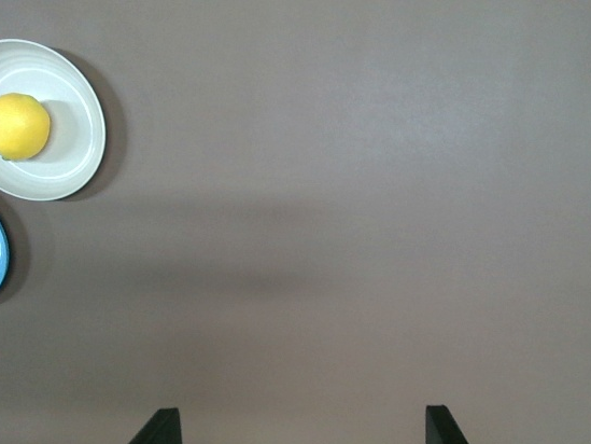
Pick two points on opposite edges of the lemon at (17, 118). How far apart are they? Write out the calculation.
Physical size: about 8.0 cm
Endpoints: (17, 93), (17, 160)
Size in the image = 160 - 93 = 67 px
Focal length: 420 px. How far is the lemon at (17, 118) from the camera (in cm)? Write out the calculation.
Depth = focal length * physical size / size in the image = 420 * 8.0 / 67 = 50.1 cm
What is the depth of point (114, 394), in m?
0.65
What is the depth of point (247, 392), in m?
0.64
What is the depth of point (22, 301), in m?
0.61
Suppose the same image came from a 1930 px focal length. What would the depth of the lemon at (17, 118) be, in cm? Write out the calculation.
Depth = focal length * physical size / size in the image = 1930 * 8.0 / 67 = 230.4 cm
